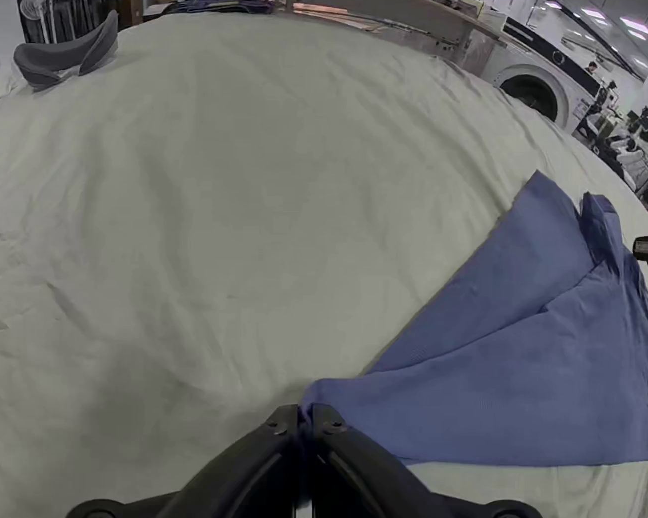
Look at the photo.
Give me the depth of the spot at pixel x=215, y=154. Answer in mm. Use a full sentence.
The camera is separated from the spot at pixel x=215, y=154 by 193 mm.
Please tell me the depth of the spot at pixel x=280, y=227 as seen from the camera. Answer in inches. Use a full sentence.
In camera coordinates, the spot at pixel x=280, y=227 has a depth of 6.7 in.
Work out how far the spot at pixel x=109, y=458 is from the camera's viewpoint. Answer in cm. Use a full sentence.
The distance between the lens and the spot at pixel x=109, y=458 is 8.3 cm.
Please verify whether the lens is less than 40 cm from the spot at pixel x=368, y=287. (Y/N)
Y
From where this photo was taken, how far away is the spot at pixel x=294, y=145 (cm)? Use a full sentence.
The spot at pixel x=294, y=145 is at a depth of 21.7 cm.
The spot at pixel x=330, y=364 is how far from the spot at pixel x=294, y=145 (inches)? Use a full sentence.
Going straight from the spot at pixel x=294, y=145 to the spot at pixel x=330, y=364 covers 6.6 in.
